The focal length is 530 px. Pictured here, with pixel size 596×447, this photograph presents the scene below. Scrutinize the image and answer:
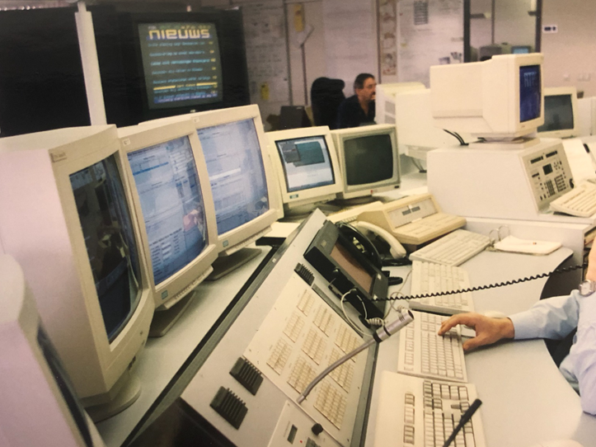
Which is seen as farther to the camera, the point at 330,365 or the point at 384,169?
the point at 384,169

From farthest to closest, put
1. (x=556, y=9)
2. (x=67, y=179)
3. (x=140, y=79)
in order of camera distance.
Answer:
(x=556, y=9), (x=140, y=79), (x=67, y=179)

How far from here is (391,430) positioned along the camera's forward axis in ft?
3.33

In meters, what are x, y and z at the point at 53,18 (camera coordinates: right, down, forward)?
(-1.05, -0.88, 2.31)

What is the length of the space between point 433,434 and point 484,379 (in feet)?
0.92

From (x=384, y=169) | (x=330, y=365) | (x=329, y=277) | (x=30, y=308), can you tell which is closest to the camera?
(x=30, y=308)

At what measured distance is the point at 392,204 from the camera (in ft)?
7.08

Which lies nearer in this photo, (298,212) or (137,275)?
(137,275)

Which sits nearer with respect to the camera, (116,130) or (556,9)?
(116,130)

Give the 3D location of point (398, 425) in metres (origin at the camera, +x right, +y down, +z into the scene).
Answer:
(0.20, 0.39, 1.03)

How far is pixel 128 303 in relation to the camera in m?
1.05

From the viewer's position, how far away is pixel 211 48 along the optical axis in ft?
12.3

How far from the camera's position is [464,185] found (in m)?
2.30

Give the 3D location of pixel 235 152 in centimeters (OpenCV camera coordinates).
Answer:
(-20, -23, 168)

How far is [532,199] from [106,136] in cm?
174

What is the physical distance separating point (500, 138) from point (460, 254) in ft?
2.19

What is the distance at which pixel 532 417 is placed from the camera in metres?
1.06

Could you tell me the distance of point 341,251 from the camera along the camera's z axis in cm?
158

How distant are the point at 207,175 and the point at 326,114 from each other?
3.89 meters

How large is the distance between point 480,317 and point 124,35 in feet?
9.08

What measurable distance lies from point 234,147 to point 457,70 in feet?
3.80

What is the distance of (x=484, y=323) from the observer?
1356mm

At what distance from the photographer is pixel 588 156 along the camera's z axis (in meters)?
3.07
